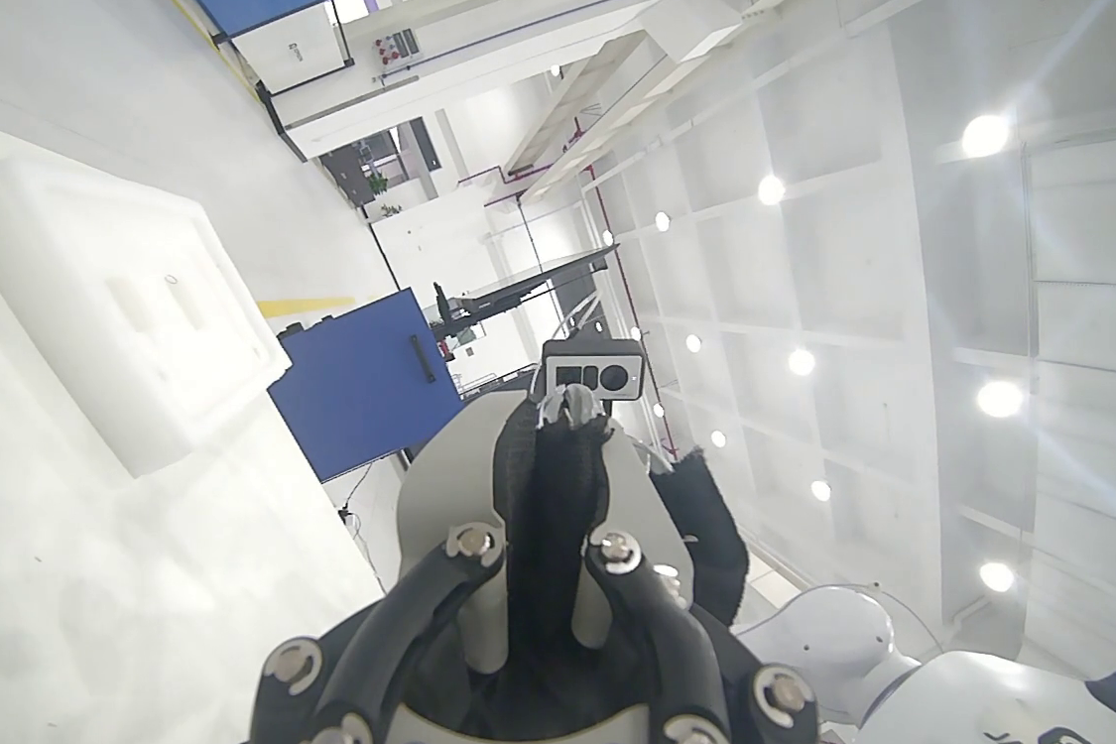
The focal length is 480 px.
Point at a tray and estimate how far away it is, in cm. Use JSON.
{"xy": [61, 241], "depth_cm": 26.0}
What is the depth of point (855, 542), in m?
4.333
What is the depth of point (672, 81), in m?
4.266
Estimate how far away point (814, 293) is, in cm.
386.2
